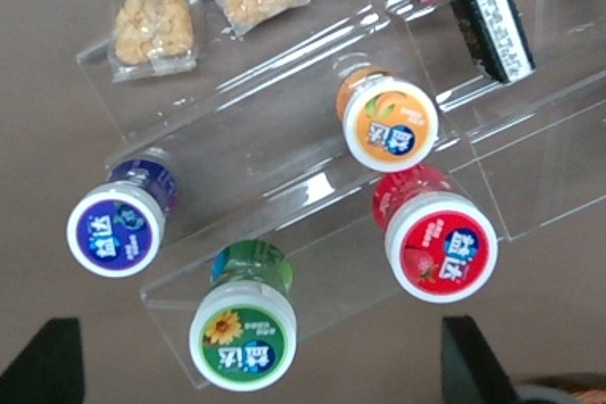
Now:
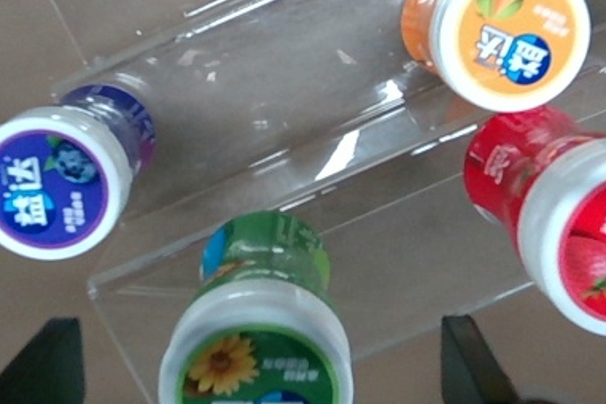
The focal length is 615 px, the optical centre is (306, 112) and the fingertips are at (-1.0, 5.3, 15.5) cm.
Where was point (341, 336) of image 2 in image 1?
[288, 310]
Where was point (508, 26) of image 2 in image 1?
[386, 121]
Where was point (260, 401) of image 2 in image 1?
[244, 347]
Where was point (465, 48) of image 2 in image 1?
[361, 136]
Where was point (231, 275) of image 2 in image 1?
[227, 279]
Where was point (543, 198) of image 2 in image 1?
[392, 228]
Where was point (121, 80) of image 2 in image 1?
[152, 153]
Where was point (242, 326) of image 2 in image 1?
[232, 306]
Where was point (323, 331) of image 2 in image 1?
[276, 307]
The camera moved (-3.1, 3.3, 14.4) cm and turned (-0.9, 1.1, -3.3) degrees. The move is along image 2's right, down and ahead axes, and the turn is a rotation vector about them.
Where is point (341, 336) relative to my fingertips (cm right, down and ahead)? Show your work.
Match in image 1: (288, 310)
Lens distortion: small
With the camera's turn undone = (288, 310) rotated by (0.9, -1.1, 3.3) degrees = (265, 298)
Shift in x = 265 - 341 = -76 px
Pixels from centre = 265 - 306 = -41 px
Depth = (focal length × move right - pixels from centre × move ahead) / shift = (615 × (-3.1) - (-41) × 14.4) / (-76) = (-1906.5 - (-590.4)) / (-76) = -1316.1 / (-76) = 17.3 cm
Right of the camera = (x - centre x) × depth / focal length = (341 - 306) × 17.3 / 615 = 1.0 cm
Down from the camera = (y - centre y) × depth / focal length = (336 - 112) × 17.3 / 615 = 6.3 cm
From the fingertips = (right, down, depth) - fingertips = (1.0, 6.3, 17.3) - (-1.0, 5.3, 15.5) = (2.0, 1.0, 1.8) cm
Between the fingers? no
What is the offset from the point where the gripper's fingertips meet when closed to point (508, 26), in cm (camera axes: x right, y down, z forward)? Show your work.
Match in image 1: (386, 121)
Lens distortion: small
With the camera's turn undone = (386, 121) rotated by (0.9, -1.1, 3.3) degrees = (374, 116)
Shift in x = 374 - 508 = -134 px
Pixels from centre = 374 - 306 = 68 px
Depth = (focal length × move right - pixels from centre × move ahead) / shift = (615 × (-3.1) - 68 × 14.4) / (-134) = (-1906.5 - 979.2) / (-134) = -2885.7 / (-134) = 21.5 cm
Right of the camera = (x - centre x) × depth / focal length = (508 - 306) × 21.5 / 615 = 7.1 cm
Down from the camera = (y - centre y) × depth / focal length = (26 - 112) × 21.5 / 615 = -3.0 cm
From the fingertips = (right, down, depth) - fingertips = (7.1, -3.0, 21.5) - (-1.0, 5.3, 15.5) = (8.1, -8.3, 6.0) cm
Between the fingers? no
